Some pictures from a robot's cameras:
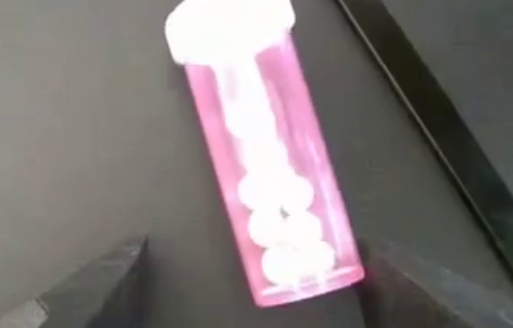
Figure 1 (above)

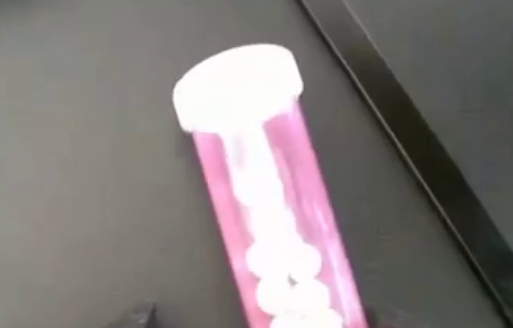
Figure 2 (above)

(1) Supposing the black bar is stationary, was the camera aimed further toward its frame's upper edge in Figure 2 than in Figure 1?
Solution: Yes
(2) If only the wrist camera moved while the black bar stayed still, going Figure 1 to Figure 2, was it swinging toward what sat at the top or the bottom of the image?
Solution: The top
